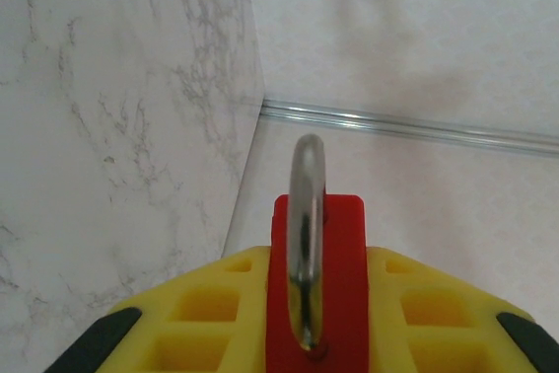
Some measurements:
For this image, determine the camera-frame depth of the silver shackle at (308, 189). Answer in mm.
68 mm
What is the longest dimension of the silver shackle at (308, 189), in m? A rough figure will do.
0.04 m
